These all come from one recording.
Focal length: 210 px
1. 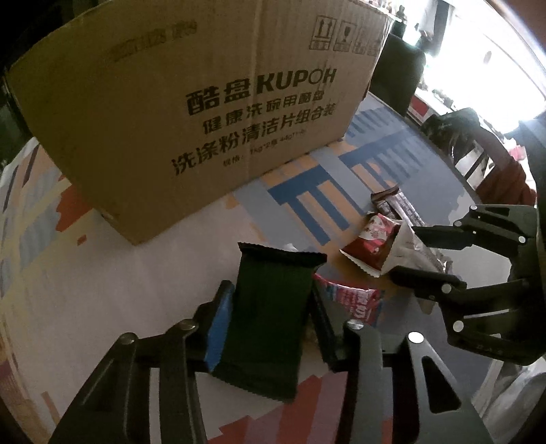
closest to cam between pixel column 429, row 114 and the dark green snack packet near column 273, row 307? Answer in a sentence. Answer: Pixel column 429, row 114 and the dark green snack packet near column 273, row 307 differ in depth, and the closer of them is the dark green snack packet near column 273, row 307.
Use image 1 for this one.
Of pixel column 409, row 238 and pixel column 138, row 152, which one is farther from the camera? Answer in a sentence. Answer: Checking pixel column 138, row 152 against pixel column 409, row 238, the farther from the camera turns out to be pixel column 409, row 238.
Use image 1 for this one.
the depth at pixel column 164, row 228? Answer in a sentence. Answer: The estimated depth of pixel column 164, row 228 from the camera is 14.2 cm.
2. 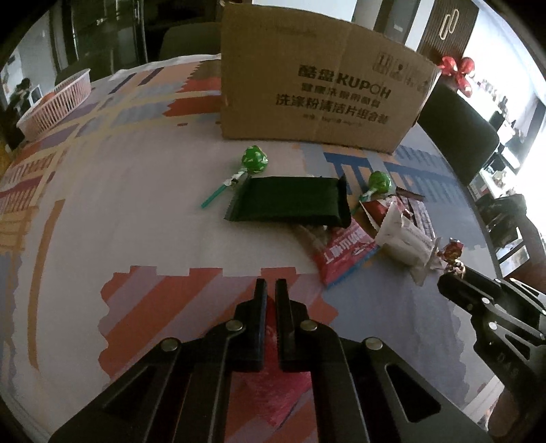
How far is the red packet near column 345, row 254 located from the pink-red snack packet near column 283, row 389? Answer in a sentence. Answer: The straight-line distance between the red packet near column 345, row 254 and the pink-red snack packet near column 283, row 389 is 10.4 cm.
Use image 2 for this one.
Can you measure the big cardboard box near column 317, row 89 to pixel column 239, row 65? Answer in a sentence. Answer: A straight line from the big cardboard box near column 317, row 89 to pixel column 239, row 65 would be 7.7 cm long.
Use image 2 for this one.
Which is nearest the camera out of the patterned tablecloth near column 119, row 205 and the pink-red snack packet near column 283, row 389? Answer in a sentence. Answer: Comparing the patterned tablecloth near column 119, row 205 with the pink-red snack packet near column 283, row 389, the nearer to the camera is the pink-red snack packet.
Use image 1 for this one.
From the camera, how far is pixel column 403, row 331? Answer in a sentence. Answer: The distance between the camera and pixel column 403, row 331 comes out to 13.0 cm.
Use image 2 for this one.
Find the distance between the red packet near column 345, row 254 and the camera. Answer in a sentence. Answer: Measured from the camera, the red packet near column 345, row 254 is 14.8 cm away.
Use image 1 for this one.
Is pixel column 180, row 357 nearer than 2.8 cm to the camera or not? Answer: no
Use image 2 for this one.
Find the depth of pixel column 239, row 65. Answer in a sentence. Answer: The estimated depth of pixel column 239, row 65 from the camera is 13.6 cm.
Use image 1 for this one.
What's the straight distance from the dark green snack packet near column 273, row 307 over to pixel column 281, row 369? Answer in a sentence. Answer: Between the dark green snack packet near column 273, row 307 and pixel column 281, row 369, the distance is 3.6 cm.
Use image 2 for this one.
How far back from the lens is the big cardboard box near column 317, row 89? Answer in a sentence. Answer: The distance from the camera to the big cardboard box near column 317, row 89 is 16.2 cm.
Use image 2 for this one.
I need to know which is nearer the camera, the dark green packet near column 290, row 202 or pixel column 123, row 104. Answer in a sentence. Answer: Of pixel column 123, row 104 and the dark green packet near column 290, row 202, the one nearer the lens is the dark green packet near column 290, row 202.
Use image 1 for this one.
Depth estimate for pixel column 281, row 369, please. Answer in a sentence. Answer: From where the picture was taken, pixel column 281, row 369 is about 9.5 cm away.
